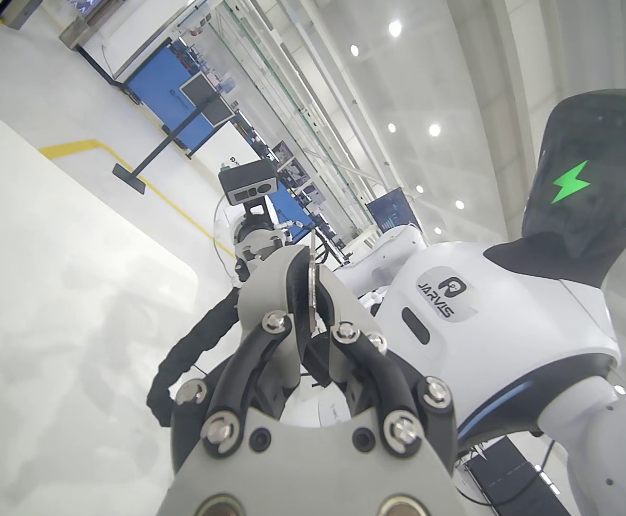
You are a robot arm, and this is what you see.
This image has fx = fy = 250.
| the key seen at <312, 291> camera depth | 0.115 m |
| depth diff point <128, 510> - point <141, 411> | -0.101 m |
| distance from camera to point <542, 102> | 3.307 m |
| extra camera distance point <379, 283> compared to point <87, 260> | 0.155 m |
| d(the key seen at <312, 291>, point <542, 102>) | 5.099 m |
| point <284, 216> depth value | 4.677 m |
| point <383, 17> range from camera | 3.787 m |
